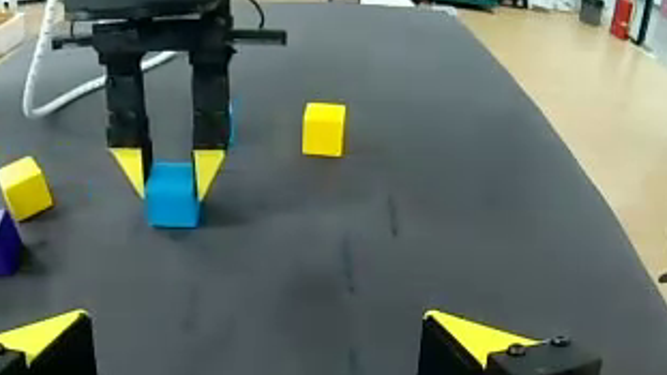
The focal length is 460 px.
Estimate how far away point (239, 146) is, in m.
0.360
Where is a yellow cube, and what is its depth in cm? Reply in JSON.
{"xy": [24, 185], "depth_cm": 27.7}
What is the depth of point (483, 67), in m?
0.502
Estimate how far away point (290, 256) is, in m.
0.260
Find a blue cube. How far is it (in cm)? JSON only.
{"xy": [170, 191], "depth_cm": 27.0}
